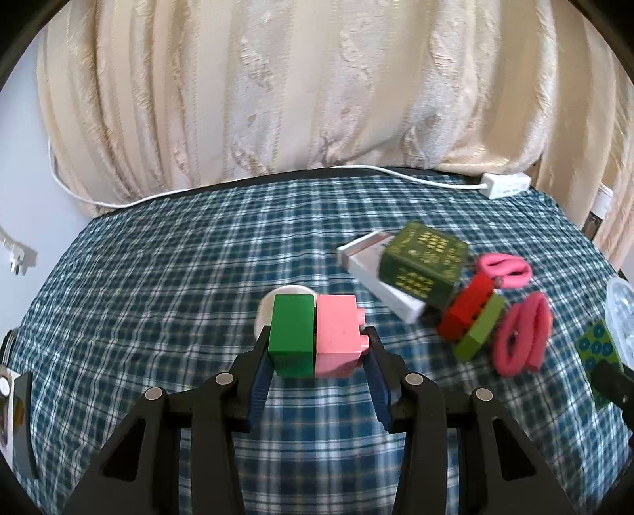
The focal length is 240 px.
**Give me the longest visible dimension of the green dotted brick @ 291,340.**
4.0 cm

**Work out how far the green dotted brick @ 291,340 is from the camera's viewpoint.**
10.0 cm

